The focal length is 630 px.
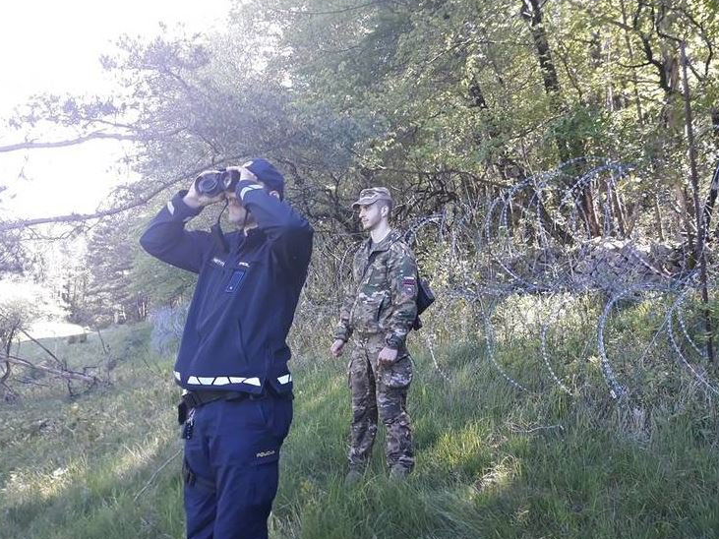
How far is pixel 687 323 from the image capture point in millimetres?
4626

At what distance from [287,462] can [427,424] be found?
0.96 meters

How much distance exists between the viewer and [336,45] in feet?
33.2

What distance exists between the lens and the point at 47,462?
5.73 metres

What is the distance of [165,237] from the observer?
273 cm

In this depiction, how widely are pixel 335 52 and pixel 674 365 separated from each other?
7039mm

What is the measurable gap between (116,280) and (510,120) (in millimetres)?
26159

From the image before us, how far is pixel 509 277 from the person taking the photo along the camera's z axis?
6003mm

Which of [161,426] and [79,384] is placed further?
[79,384]

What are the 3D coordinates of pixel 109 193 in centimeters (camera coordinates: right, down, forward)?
(-299, -91, 745)

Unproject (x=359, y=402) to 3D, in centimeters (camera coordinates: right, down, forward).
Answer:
(0, 81, 378)

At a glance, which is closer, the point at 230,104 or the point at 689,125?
the point at 689,125

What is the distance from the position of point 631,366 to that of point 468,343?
168 cm

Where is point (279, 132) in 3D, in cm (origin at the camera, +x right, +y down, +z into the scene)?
(-92, -158, 722)

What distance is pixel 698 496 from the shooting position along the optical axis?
2856 mm

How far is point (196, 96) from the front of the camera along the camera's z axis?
701cm

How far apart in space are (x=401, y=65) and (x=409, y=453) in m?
6.35

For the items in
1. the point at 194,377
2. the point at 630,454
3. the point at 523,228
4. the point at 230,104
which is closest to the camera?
the point at 194,377

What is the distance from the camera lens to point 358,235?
8.65 m

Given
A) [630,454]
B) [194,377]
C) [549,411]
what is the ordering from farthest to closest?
[549,411] > [630,454] > [194,377]

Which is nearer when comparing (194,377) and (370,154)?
(194,377)

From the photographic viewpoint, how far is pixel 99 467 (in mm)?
4946

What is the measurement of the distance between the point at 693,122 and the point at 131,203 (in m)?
5.54
